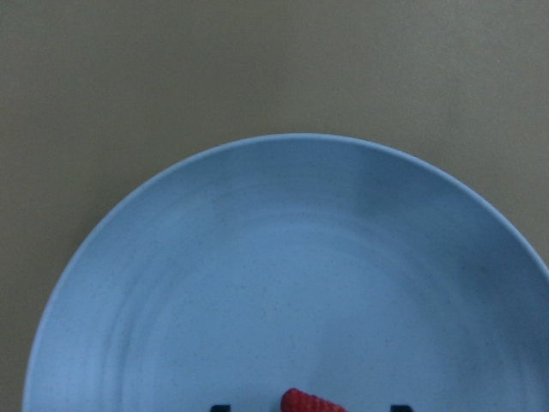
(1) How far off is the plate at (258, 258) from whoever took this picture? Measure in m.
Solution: About 0.187 m
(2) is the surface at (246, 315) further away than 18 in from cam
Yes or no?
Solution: No
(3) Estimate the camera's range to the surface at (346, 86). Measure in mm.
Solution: About 200 mm
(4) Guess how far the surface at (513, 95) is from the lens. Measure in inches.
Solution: About 7.6 in
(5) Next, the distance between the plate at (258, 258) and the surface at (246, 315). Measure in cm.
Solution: About 2.7 cm
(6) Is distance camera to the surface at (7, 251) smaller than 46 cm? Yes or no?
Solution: Yes
